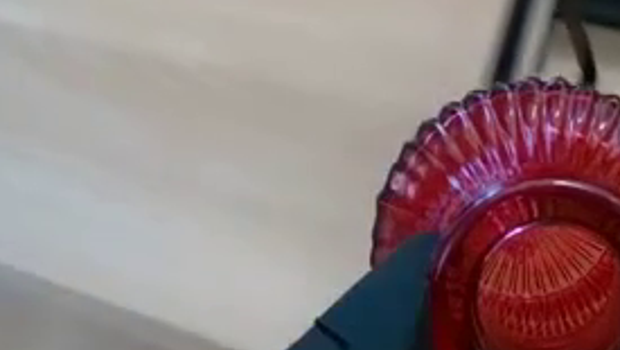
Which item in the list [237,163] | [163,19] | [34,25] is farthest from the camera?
[34,25]

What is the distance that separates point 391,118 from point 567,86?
8.03 inches

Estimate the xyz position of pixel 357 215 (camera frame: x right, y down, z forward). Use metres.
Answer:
(0.022, 0.017, 0.318)

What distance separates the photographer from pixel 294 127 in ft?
1.12

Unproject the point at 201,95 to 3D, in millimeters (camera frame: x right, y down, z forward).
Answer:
(-49, -38, 368)

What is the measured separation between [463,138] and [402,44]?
0.710 ft

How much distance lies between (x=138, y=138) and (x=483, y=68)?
0.568 ft

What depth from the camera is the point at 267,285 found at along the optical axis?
12.98 inches

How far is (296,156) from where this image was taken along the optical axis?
338mm

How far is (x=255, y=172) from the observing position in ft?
1.13

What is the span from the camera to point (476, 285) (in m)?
0.09

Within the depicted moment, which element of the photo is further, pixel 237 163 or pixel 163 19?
pixel 163 19

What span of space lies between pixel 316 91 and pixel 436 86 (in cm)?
5.7

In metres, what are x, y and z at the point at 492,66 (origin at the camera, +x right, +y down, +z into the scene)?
(0.078, -0.046, 0.304)

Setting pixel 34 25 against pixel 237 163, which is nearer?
pixel 237 163

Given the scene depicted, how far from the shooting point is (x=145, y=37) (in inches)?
15.44

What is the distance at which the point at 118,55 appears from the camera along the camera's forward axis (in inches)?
15.63

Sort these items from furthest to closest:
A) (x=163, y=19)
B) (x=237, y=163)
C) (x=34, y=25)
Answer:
(x=34, y=25) → (x=163, y=19) → (x=237, y=163)

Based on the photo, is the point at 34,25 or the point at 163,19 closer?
the point at 163,19

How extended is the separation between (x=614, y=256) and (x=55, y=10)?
0.39 meters

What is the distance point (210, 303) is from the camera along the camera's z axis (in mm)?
340

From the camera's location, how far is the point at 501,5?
30.8 centimetres

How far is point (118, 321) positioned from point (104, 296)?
0.18 meters
